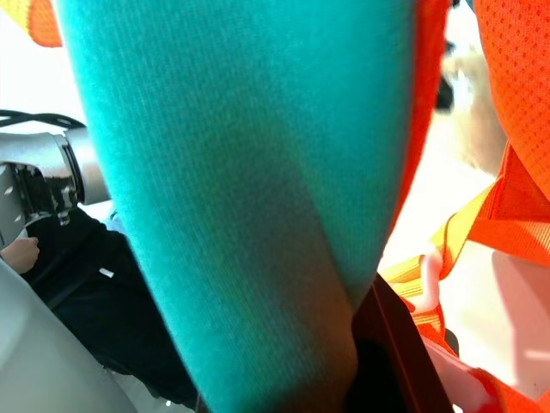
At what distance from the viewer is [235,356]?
5.8cm

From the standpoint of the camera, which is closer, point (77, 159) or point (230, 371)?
point (230, 371)

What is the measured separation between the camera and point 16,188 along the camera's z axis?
0.748 feet

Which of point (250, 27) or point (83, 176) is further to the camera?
point (83, 176)

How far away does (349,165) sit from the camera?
0.197ft

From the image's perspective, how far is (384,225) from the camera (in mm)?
63

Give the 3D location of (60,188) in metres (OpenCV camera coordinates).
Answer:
(-0.152, -0.013, 0.243)

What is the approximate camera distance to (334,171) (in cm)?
6.0

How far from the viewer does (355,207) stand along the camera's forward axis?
6.1 centimetres

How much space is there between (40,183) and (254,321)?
243 millimetres

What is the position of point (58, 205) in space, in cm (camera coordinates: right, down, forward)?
(-15.6, -0.1, 24.6)

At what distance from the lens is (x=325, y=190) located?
61mm

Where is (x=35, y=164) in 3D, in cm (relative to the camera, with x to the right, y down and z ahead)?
(-16.3, -2.9, 23.2)

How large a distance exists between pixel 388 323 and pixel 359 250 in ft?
0.049

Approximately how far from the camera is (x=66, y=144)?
9.87 inches

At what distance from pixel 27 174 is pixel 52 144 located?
28 millimetres

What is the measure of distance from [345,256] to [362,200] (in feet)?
0.036

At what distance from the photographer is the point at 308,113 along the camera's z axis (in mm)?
59

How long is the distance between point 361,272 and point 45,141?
0.263m

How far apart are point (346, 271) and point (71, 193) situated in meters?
0.251
